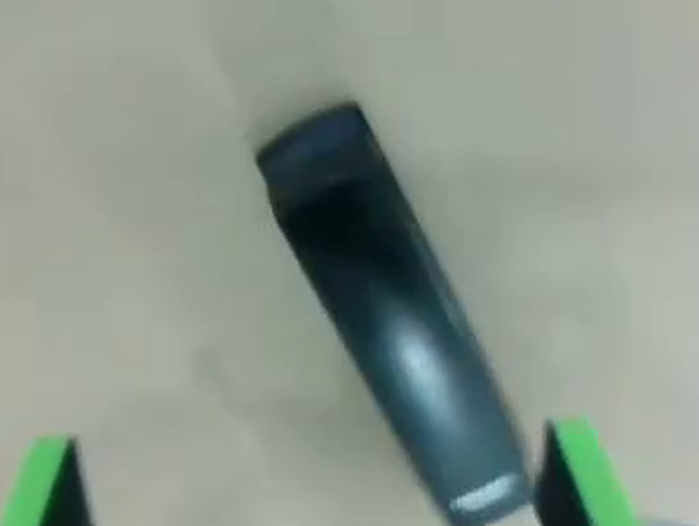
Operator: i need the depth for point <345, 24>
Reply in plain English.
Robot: Point <345, 24> sits 22.7 cm from the camera.
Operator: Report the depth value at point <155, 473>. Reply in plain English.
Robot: Relative to the camera, point <155, 473> sits at a depth of 25.5 cm.
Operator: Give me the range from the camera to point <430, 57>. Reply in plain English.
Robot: The camera sees point <430, 57> at a depth of 23.1 cm.
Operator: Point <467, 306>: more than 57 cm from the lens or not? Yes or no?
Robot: no
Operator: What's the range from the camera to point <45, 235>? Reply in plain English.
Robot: The image puts point <45, 235> at a depth of 23.7 cm.
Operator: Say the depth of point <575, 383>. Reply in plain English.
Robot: From where the picture was taken, point <575, 383> is about 25.5 cm away.
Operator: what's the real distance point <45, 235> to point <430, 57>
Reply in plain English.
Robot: A string stretched from point <45, 235> to point <430, 57> would measure 12.1 cm.
